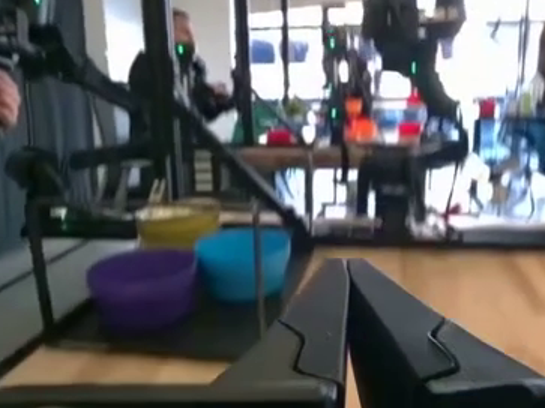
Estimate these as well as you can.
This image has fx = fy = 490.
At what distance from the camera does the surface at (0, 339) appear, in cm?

235cm

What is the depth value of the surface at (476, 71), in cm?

450cm

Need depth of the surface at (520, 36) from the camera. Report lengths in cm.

435cm

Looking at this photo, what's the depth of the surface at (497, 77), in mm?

4468mm

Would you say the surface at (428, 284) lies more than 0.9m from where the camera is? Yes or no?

no

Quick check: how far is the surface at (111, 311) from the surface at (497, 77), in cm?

476cm

